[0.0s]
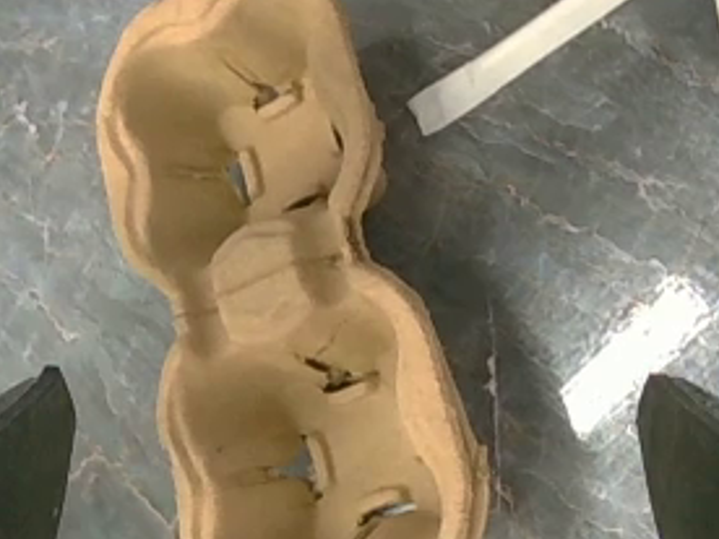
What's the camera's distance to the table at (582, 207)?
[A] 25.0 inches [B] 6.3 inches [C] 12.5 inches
C
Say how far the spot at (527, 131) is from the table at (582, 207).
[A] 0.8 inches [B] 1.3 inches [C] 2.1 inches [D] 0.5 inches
B
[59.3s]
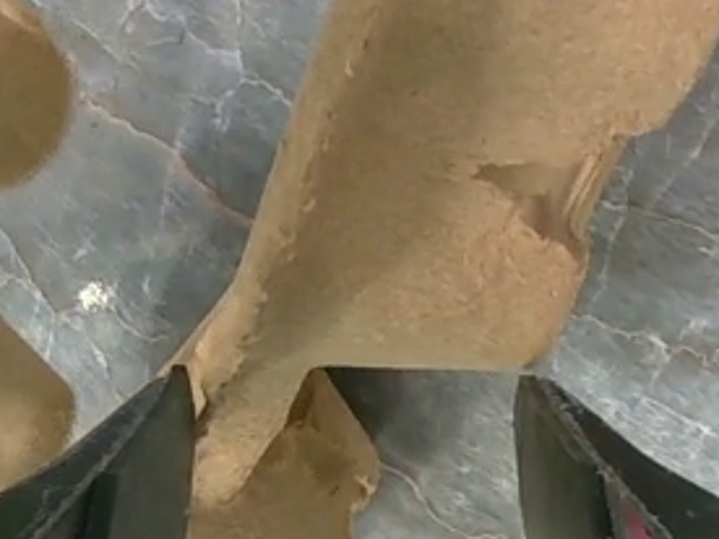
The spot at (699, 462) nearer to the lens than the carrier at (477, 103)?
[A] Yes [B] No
B
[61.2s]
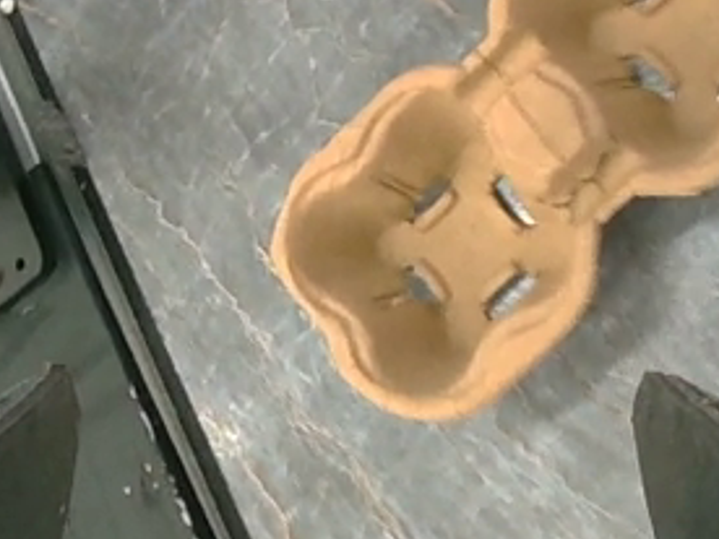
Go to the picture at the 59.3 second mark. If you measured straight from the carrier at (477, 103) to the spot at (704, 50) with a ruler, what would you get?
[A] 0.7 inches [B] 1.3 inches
B
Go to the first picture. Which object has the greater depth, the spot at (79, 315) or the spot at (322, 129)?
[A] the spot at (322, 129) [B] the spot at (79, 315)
B
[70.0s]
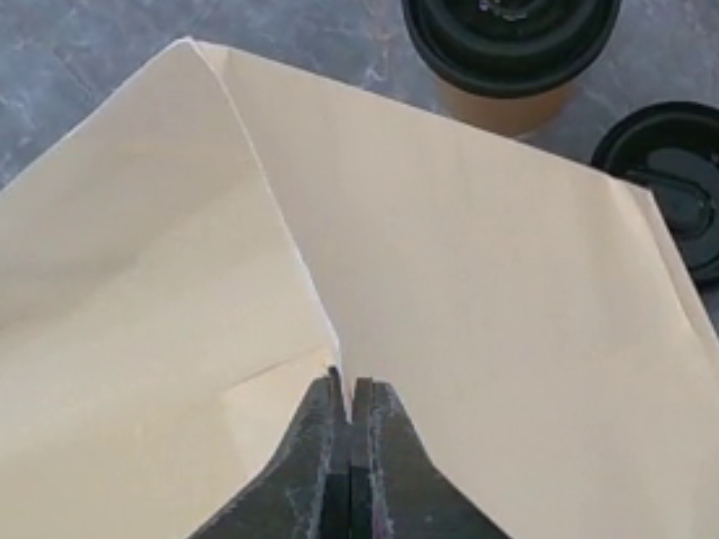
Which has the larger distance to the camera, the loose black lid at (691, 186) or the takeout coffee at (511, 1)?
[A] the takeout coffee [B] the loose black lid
B
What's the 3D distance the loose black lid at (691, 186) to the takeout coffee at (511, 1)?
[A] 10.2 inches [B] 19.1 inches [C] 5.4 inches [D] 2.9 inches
C
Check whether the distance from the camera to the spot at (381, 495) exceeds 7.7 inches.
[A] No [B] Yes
A
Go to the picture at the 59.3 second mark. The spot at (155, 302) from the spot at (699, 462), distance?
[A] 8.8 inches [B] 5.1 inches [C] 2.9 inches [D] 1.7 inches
B
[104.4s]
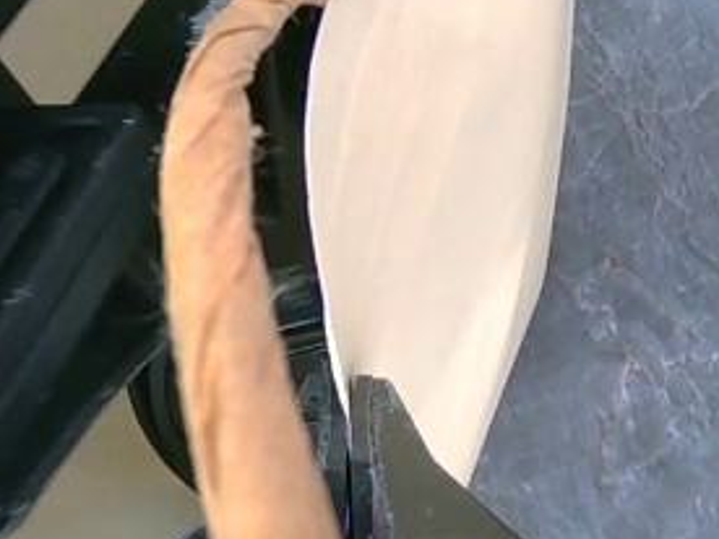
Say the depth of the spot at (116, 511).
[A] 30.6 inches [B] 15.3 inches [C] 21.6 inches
B
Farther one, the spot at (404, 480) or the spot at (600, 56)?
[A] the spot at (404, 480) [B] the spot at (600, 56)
B
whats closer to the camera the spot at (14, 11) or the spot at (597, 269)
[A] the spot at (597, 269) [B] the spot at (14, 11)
B
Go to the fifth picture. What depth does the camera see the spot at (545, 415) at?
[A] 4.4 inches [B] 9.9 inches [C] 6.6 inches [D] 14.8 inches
D
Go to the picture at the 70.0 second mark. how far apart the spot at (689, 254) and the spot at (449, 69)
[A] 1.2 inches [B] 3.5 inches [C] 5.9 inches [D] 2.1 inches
C
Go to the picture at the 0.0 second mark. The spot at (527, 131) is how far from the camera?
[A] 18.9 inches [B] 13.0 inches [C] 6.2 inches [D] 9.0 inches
B
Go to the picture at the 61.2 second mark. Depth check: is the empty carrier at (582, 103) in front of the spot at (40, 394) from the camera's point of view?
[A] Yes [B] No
B
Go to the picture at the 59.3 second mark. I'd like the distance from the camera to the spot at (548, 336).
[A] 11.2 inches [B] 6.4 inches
B
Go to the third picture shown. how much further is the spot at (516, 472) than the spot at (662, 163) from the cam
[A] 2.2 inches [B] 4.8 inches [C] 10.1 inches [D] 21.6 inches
A
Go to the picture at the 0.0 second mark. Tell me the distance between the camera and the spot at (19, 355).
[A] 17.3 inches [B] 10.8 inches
A
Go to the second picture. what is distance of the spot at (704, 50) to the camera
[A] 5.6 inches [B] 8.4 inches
A
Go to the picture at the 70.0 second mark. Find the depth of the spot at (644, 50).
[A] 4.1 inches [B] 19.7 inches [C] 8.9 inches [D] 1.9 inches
B
